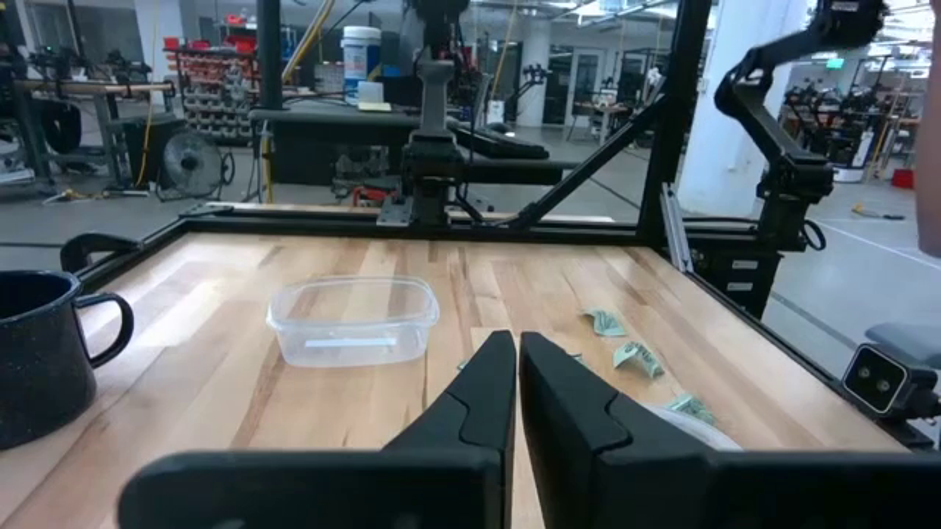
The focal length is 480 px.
Query: Which way should a wrist camera swing, left or right, to re-center its view from the black mug at column 47, row 362 to the white strip at column 344, row 343? Answer in JSON.
Result: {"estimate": "right"}
Query: Going sideways from the left border of the picture to the black mug at column 47, row 362, would the path cross the white strip at column 344, row 343's horizontal position? Answer in JSON.
Result: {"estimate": "no"}
